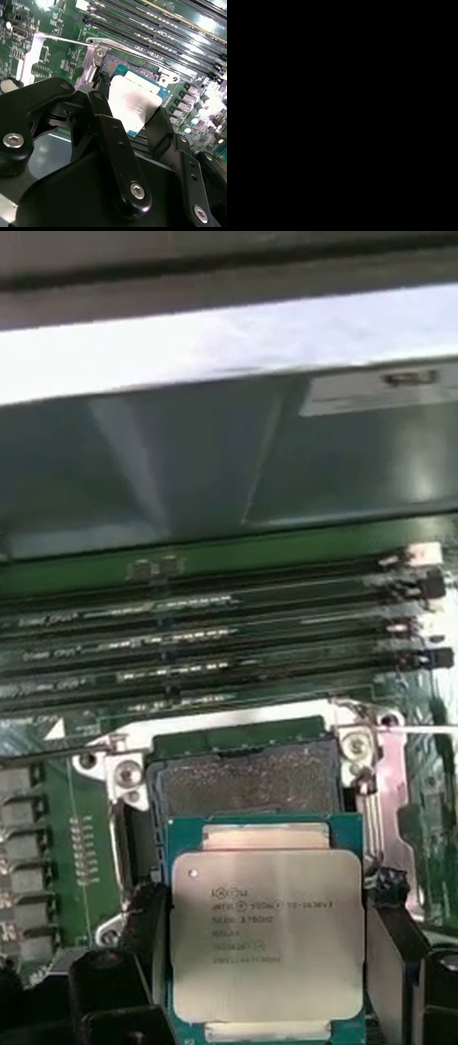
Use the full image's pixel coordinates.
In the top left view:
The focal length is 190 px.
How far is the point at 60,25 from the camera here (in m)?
0.175

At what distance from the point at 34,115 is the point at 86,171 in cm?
3.7

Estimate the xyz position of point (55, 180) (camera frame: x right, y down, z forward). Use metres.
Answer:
(-0.019, 0.022, 0.062)

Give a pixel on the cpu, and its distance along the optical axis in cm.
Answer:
[132,99], 15.0 cm

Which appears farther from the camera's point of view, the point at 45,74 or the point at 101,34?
the point at 45,74

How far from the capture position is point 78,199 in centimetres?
6.0

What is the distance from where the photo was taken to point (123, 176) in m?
0.066

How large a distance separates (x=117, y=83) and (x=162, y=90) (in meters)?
0.036

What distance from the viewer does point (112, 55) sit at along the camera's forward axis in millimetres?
184

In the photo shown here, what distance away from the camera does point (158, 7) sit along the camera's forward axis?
0.163 meters

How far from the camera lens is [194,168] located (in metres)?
0.092

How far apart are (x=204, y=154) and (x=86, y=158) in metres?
0.082

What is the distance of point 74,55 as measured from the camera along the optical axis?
0.190 meters

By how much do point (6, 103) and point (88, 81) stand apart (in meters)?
0.124

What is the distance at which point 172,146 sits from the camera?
0.116 meters

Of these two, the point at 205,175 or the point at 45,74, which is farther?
the point at 45,74

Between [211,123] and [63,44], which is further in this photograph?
[211,123]

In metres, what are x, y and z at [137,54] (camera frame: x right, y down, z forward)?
(0.023, -0.059, 0.185)
